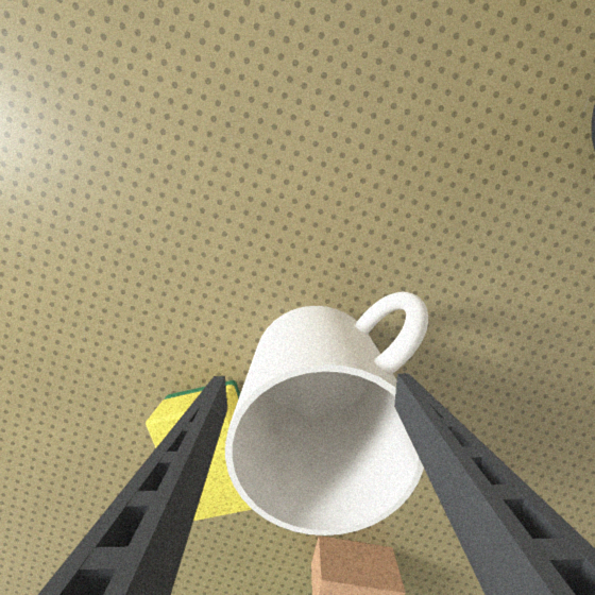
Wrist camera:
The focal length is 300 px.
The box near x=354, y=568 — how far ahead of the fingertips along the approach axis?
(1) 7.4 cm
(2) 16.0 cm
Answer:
1
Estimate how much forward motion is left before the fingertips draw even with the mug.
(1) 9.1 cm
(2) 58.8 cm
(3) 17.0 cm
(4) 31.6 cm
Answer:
1
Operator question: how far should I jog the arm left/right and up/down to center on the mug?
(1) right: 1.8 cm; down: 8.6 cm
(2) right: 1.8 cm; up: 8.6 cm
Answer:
1
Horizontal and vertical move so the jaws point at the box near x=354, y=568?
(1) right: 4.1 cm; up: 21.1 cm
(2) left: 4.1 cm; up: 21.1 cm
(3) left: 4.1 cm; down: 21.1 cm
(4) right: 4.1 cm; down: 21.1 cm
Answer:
4
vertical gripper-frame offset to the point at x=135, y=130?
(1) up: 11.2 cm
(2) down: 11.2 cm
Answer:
1
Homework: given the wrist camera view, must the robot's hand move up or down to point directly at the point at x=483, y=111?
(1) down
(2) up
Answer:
2
